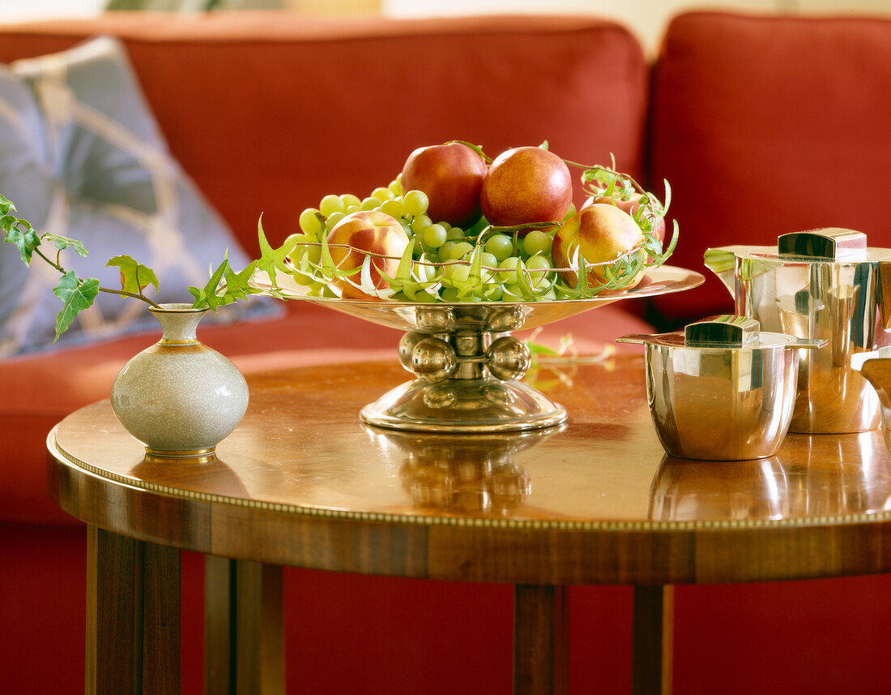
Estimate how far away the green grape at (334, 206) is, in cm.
221.9
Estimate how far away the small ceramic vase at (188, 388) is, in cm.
202.8
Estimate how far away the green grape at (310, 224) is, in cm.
220.1
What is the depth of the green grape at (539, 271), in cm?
209.8
